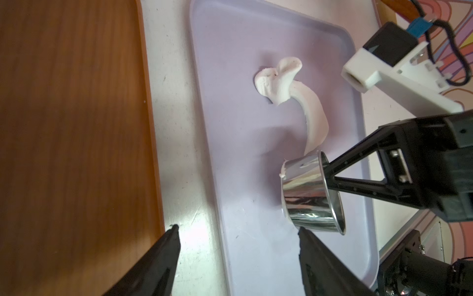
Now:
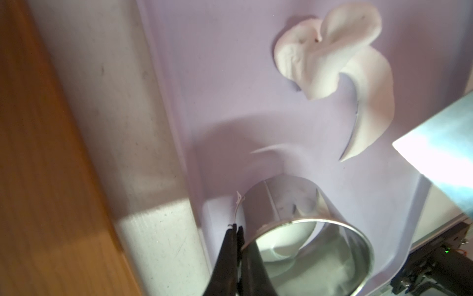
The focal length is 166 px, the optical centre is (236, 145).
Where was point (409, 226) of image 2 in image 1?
[372, 222]
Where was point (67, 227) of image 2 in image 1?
[117, 180]
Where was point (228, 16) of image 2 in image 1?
[230, 61]
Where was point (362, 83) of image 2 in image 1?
[304, 103]
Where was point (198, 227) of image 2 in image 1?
[210, 199]
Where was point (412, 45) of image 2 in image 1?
[326, 87]
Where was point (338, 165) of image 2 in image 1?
hidden
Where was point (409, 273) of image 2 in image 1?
[389, 281]
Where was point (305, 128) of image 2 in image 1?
[277, 126]
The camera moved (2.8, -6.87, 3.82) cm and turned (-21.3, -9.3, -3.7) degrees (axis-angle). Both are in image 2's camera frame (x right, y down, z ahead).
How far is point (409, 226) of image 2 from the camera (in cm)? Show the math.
Match in image 1: (372, 222)
Lens distortion: small, but non-square pixels can throw off triangulation
Depth: about 22.7 cm
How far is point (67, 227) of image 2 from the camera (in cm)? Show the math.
Match in image 1: (117, 180)
Lens distortion: small, but non-square pixels can throw off triangulation
Depth: about 8.9 cm
